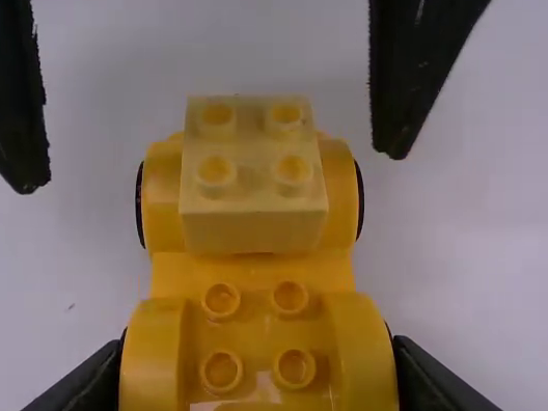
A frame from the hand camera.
Compute the depth of the spot at 333,64 in camera coordinates.
Options: 11.6 centimetres | 17.4 centimetres
17.4 centimetres

Determine whether the spot at 477,226 is positioned farther from the camera than the spot at 278,220.
Options: Yes | No
Yes

What is the distance between the spot at 350,2 and the spot at 463,220, measured point to point?
Options: 12.2 centimetres | 7.1 centimetres | 20.9 centimetres
12.2 centimetres

